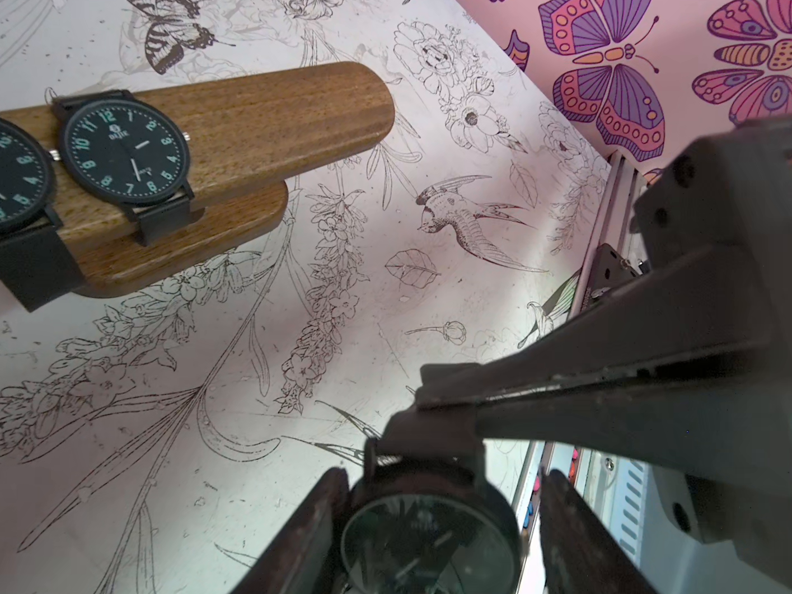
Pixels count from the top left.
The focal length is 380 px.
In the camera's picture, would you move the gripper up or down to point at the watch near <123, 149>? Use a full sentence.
For pointing at the watch near <123, 149>, the required shift in the wrist image is up.
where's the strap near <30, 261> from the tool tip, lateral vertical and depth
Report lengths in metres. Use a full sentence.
The TCP reaches the strap near <30, 261> after a tool-frame translation of 0.150 metres to the left, 0.032 metres up and 0.061 metres forward.
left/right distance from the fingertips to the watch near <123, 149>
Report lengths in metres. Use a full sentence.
The arm's lateral step to align the jaws with the watch near <123, 149> is 0.130 metres to the left.
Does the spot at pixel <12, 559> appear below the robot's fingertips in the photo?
Yes.
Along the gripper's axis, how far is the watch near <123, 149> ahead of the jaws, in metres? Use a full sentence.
The approach depth from the fingertips to the watch near <123, 149> is about 0.095 metres.
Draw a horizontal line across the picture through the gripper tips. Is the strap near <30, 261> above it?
Yes.
